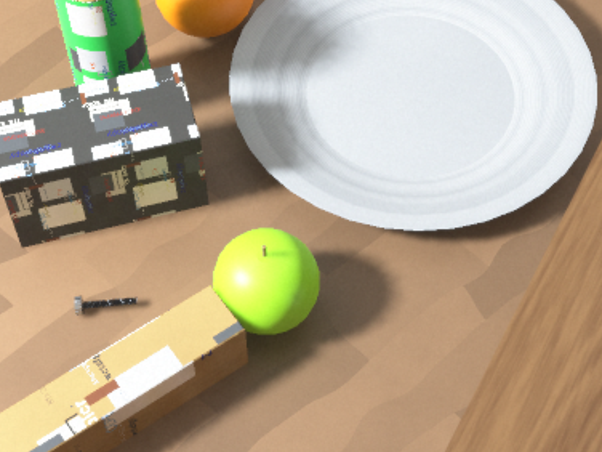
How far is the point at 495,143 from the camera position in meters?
0.875

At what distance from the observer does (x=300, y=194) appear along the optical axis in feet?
2.731

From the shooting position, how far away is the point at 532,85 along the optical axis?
896 mm

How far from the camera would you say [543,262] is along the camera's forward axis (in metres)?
0.463

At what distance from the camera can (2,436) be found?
721 millimetres

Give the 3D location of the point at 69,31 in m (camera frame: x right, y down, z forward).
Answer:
(-0.148, -0.124, 0.815)

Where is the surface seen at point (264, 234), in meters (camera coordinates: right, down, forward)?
(-0.022, 0.005, 0.776)

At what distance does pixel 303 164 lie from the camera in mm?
856

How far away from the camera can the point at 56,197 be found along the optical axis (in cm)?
80.4

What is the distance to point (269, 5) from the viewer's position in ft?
3.029

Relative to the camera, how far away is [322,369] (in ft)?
2.591
